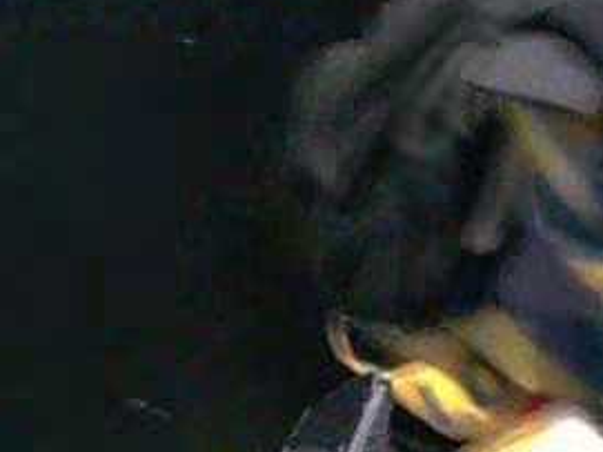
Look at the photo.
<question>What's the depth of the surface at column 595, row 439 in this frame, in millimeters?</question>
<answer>about 272 mm</answer>
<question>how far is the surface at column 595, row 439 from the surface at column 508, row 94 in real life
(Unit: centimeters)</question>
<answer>about 11.2 cm</answer>
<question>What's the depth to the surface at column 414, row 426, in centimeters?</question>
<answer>about 35.0 cm</answer>
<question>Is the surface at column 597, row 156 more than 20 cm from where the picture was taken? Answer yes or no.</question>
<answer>yes</answer>
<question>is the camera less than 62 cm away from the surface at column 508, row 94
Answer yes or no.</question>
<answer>yes</answer>
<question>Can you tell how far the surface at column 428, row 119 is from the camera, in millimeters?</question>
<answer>about 292 mm</answer>
